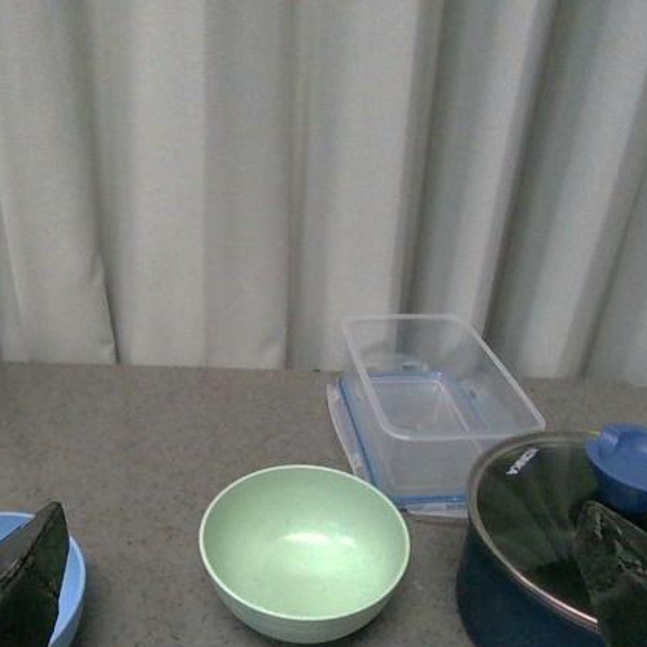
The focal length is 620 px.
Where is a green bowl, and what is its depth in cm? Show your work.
Location: (304, 548)
Edges: (215, 497), (386, 603)
Size in the image = √((386 − 215)² + (603 − 497)²) = 201 px
True size ≈ 13.5 cm
Depth = focal length × true size ÷ size in the image = 620 × 13.5 ÷ 201 = 41.6 cm
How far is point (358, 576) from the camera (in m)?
0.424
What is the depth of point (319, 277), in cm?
65.9
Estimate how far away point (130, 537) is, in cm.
47.7
